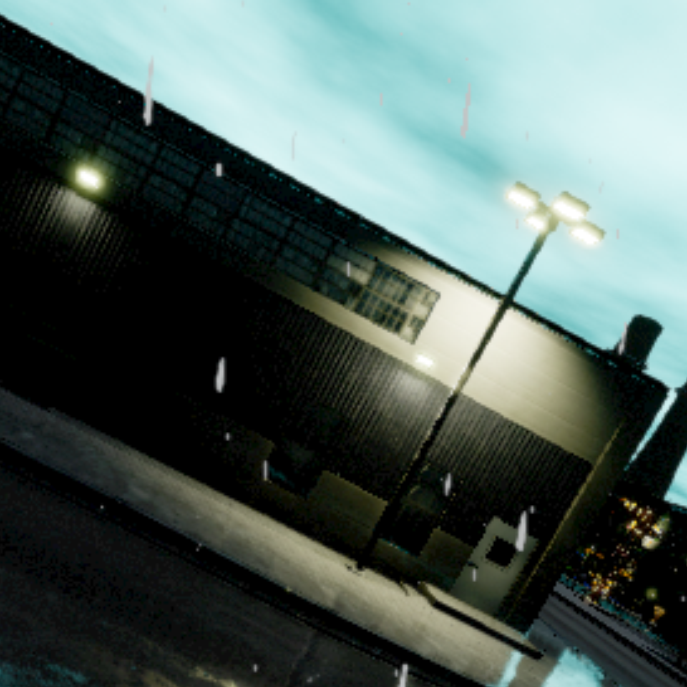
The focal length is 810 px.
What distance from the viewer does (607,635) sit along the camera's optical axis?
43761 millimetres

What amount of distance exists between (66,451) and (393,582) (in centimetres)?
1066

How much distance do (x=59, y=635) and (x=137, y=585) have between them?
9.25 feet

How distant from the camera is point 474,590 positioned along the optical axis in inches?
875

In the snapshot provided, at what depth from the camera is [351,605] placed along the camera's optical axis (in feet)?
48.7

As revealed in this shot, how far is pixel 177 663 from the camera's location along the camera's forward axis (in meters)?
8.20

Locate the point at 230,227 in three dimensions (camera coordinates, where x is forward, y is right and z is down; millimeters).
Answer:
(21905, -3065, -2814)

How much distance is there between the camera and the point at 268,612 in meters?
12.2

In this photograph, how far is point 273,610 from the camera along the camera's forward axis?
12.5m

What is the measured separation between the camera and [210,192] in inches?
862

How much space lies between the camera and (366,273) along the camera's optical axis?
73.1 ft

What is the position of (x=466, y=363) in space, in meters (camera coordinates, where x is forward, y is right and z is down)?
(20.66, 2.95, 0.69)

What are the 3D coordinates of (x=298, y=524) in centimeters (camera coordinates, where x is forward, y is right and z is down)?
(2159, -127, 505)

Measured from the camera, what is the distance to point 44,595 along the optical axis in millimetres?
8066
